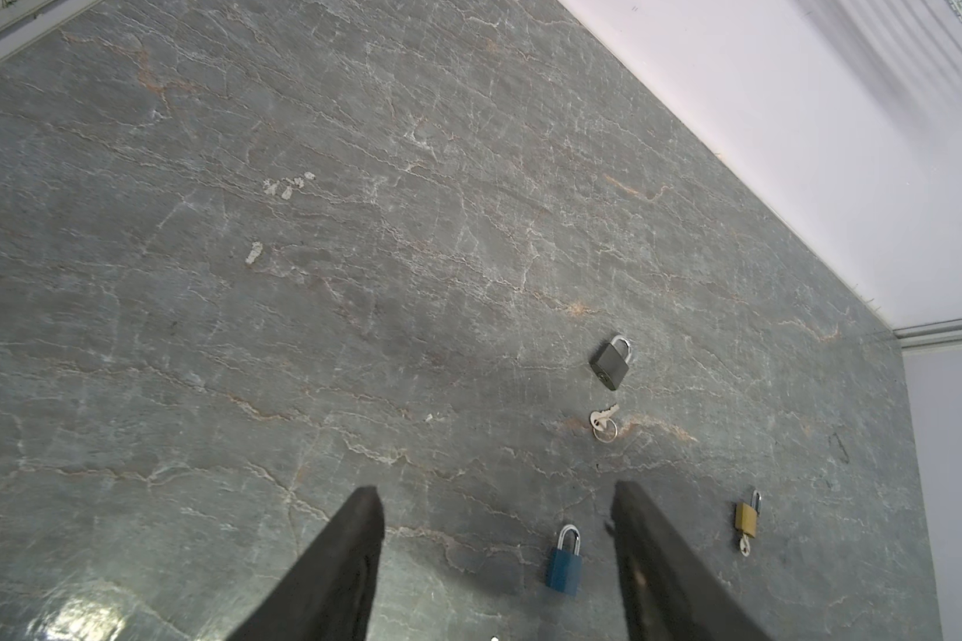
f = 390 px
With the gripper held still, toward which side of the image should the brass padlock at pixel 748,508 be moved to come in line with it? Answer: left
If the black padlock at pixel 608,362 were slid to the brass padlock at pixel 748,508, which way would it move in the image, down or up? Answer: down
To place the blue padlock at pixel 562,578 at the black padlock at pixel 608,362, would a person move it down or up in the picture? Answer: up
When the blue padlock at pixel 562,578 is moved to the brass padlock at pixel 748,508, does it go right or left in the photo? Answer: right
